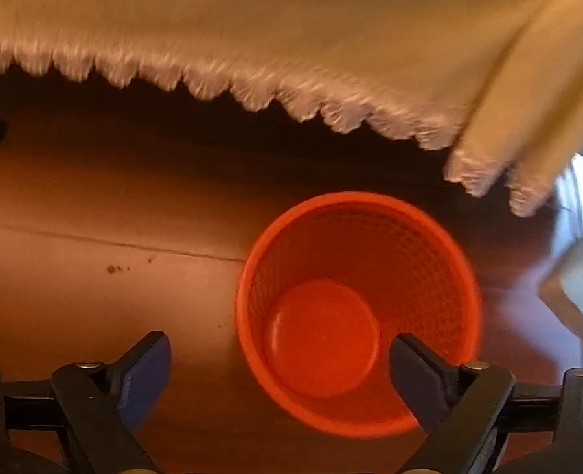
Operator: Say which is more distant from the camera: the spot at pixel <188, 464> or the spot at pixel <563, 124>.
Robot: the spot at pixel <188, 464>
Operator: From this vantage point, how far off is the spot at pixel <2, 214>?
Robot: 54.0 cm
Operator: what is distance of the spot at pixel <282, 142> to the camera
Robot: 61.9 cm
Operator: Checking: how far is the spot at pixel <269, 342> from my camera right now?
Robot: 51.5 cm
